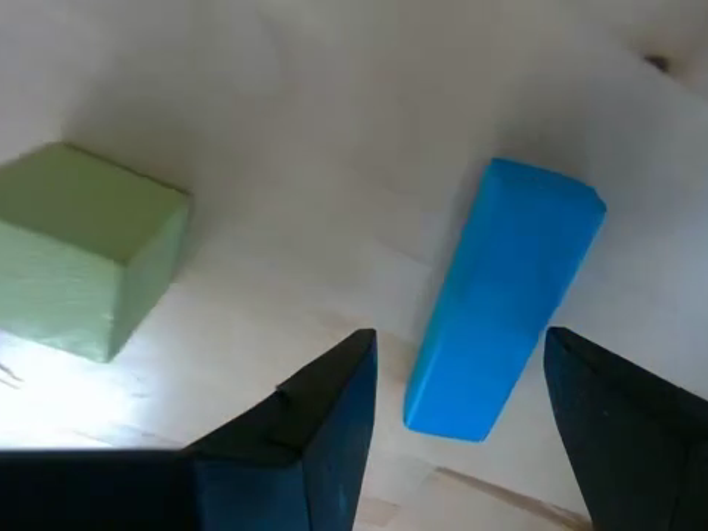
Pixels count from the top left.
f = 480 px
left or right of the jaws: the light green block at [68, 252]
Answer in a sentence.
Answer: From the hand's current position, the light green block at [68, 252] is to the left.
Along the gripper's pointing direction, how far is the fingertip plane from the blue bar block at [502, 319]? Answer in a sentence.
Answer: Along where the gripper points, the separation between its tips and the blue bar block at [502, 319] is 0.5cm.
